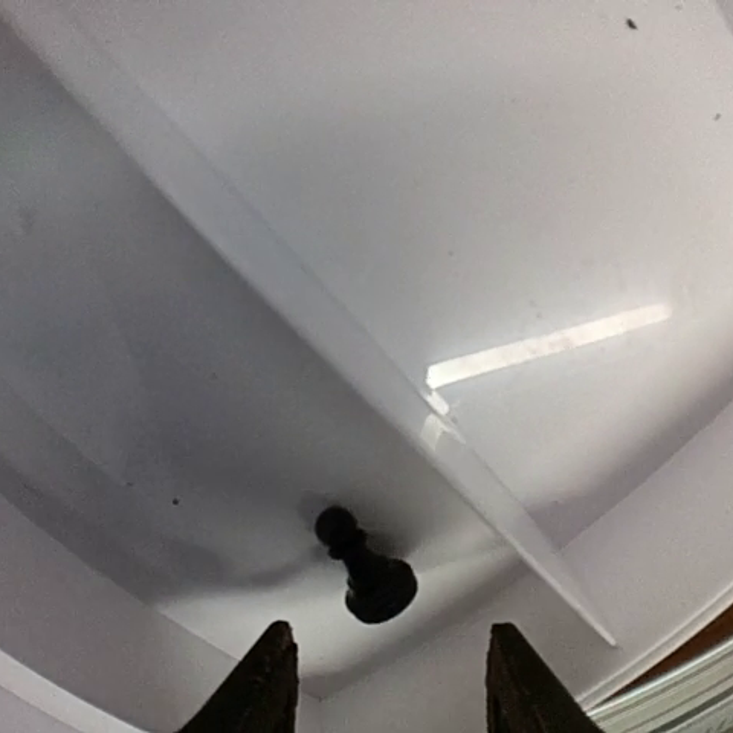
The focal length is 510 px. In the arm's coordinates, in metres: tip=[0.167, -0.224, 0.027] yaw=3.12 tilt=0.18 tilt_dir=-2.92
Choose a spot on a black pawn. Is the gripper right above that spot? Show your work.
Black pawn: pixel (382, 587)
Going straight down, the gripper lands at: (389, 632)
Gap right in the picture ≈ -0.001 m
Gap up in the picture ≈ 0.012 m
Picture right, in the arm's axes = (cos(yaw), sin(yaw)) = (cos(3.12), sin(3.12)) = (-1.000, 0.022)
Picture up, in the arm's axes = (-sin(yaw), cos(yaw)) = (-0.022, -1.000)
Move = gap right * picture right + gap up * picture up = -0.001 * (-1.000, 0.022) + 0.012 * (-0.022, -1.000) = (0.001, -0.012) m
New position = tip + move = (0.167, -0.224) + (0.001, -0.012) = (0.168, -0.236) m
Distance to move = sqrt(0.001^2 + (-0.012)^2) = 0.012 m
Lined up (within 0.02 m)? 0.012 < 0.02, so yes
